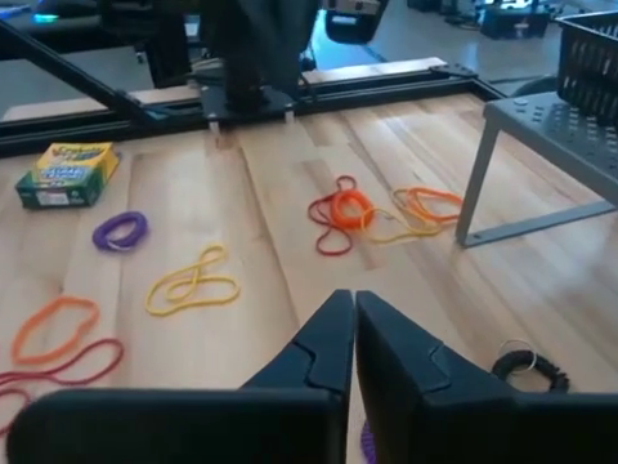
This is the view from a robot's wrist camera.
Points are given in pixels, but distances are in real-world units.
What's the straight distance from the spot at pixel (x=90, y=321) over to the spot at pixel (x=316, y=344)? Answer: 31.6 centimetres
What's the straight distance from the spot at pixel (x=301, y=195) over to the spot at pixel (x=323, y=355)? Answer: 39.5 centimetres
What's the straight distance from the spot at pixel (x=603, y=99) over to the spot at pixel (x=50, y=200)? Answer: 50.0 centimetres
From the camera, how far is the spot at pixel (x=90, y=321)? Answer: 33.1 centimetres
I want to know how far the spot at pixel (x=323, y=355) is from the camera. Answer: 6.8 centimetres
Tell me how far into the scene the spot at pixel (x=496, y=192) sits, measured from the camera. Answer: 45.2 centimetres
